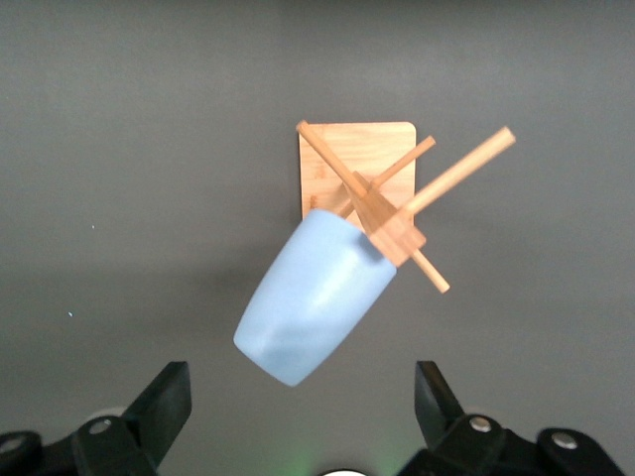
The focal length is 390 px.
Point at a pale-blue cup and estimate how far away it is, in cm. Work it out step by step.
Pixel: (329, 273)
Edges: (258, 364), (360, 232)
Apparent size = sqrt((360 - 258)^2 + (364 - 232)^2) = 167 px
Real size ≈ 10.5 cm
Depth = focal length * real size / apparent size = 390 * 10.5 / 167 = 24.5 cm
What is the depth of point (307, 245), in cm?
25.2
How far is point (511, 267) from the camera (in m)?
0.59
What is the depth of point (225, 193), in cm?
56.5
